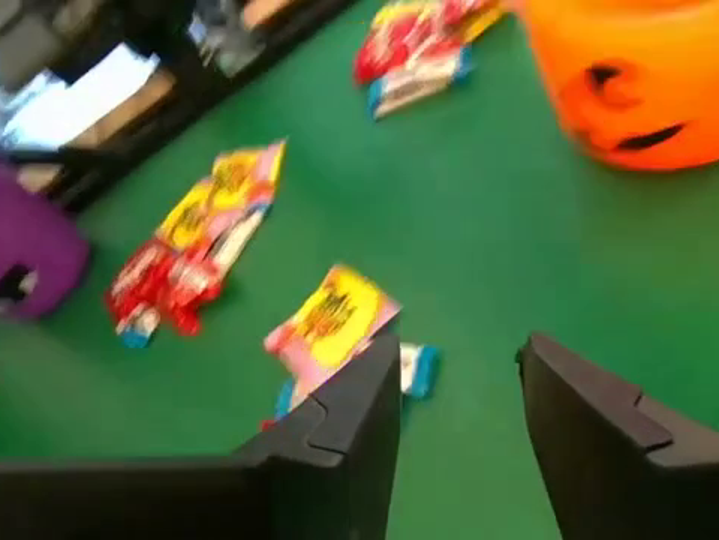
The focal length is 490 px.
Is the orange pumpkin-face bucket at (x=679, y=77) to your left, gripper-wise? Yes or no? No
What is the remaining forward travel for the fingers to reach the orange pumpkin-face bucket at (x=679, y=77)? About 15.4 cm along the axis.
